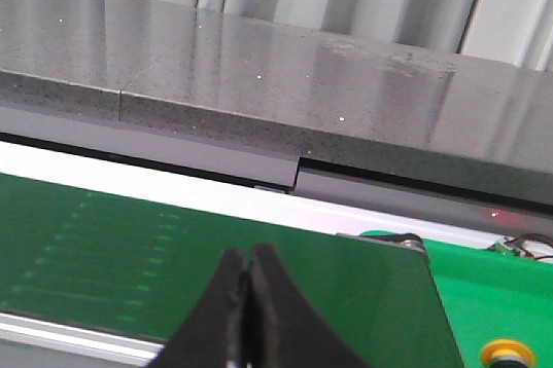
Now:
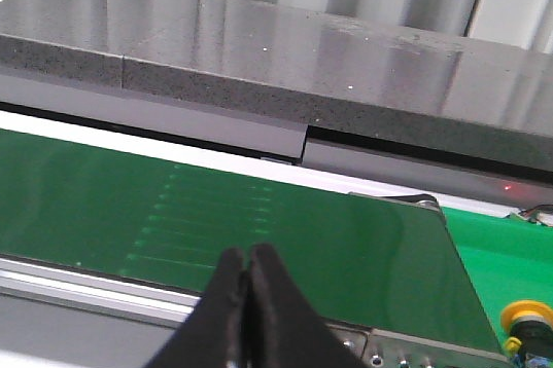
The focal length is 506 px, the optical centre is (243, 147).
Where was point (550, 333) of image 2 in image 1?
out of view
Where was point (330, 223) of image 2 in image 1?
[316, 268]
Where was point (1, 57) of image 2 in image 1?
[2, 91]
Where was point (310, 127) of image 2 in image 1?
[302, 159]
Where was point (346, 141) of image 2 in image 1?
[337, 170]
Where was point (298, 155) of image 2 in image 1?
[290, 184]
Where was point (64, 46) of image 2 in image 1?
[63, 81]
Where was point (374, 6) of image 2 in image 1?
[368, 24]
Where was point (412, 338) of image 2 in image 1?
out of view
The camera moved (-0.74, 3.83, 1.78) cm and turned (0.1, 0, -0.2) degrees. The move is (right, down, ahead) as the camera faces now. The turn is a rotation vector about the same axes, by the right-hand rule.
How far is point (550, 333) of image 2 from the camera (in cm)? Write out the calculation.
Same point in image 1: out of view, so can't triangulate
Estimated depth ~ 36.1 cm
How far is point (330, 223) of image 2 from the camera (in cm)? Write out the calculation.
Same point in image 1: (316, 268)
Lens distortion: small
With the camera's turn undone = (316, 268) rotated by (-0.1, 0, 0.2) degrees = (316, 269)
Parallax in y = 269 - 223 = 46 px
Pixels from centre = 269 - 147 = 122 px
Depth = (focal length * move down - pixels from centre * move ahead) / parallax = (506 * 3.83 - 122 * 1.78) / 46 = (1937.98 - 217.16) / 46 = 1720.82 / 46 = 37.4 cm
